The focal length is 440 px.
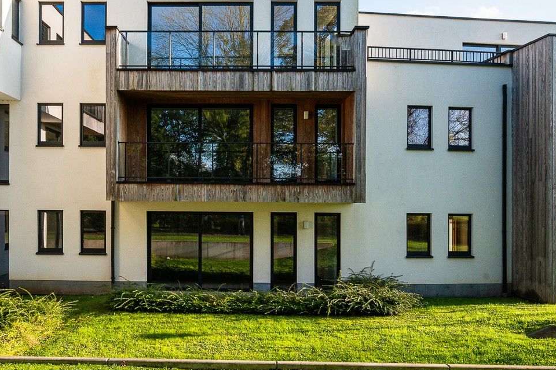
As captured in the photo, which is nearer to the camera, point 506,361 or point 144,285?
point 506,361

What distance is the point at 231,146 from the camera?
11.4 m

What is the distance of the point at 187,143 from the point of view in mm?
11132

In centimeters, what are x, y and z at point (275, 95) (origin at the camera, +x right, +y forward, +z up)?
(-10, 1173, 239)

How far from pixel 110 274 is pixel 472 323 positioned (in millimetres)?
8894

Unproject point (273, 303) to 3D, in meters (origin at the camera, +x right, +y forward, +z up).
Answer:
(-0.16, 10.32, -2.73)

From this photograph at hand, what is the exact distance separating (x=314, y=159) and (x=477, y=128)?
4954 millimetres

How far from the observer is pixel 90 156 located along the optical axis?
11910mm

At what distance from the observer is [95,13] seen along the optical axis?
12017mm

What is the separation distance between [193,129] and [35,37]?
17.4 ft

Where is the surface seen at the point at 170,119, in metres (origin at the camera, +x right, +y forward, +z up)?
(-3.07, 12.16, 1.86)

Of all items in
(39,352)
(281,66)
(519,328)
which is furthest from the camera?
(281,66)

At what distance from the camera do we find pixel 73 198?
11.9 meters

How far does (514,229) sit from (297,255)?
595 cm

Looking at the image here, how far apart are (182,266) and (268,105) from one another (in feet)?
16.6

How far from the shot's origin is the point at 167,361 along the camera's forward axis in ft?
20.6

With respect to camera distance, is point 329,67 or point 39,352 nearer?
point 39,352

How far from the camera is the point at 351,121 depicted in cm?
1158

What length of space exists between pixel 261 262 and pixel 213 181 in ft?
9.14

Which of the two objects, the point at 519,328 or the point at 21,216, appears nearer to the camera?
the point at 519,328

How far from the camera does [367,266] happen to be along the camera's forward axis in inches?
490

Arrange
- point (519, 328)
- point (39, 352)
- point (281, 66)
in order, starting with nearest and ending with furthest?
point (39, 352) → point (519, 328) → point (281, 66)

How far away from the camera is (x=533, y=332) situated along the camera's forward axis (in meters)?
9.24
